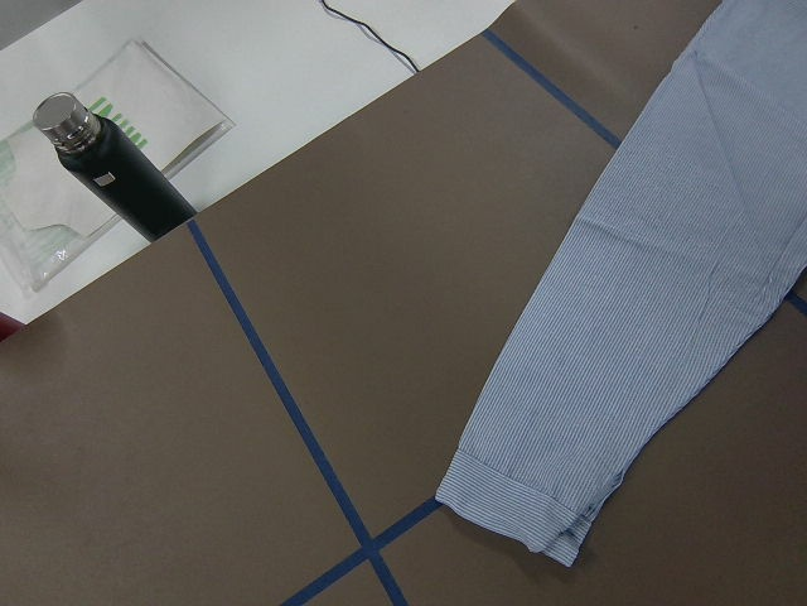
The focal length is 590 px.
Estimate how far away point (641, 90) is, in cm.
60.5
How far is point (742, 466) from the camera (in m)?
0.444
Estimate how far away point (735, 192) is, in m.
0.536
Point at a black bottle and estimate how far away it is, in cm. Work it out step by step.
Position in the image: (93, 148)
Edge pixels: (89, 187), (132, 144)
Size in pixels = sqrt((132 - 89)^2 + (187 - 144)^2) = 61 px
Actual size ≈ 6.6 cm
Depth = focal length * actual size / size in pixels = 590 * 6.6 / 61 = 63.8 cm
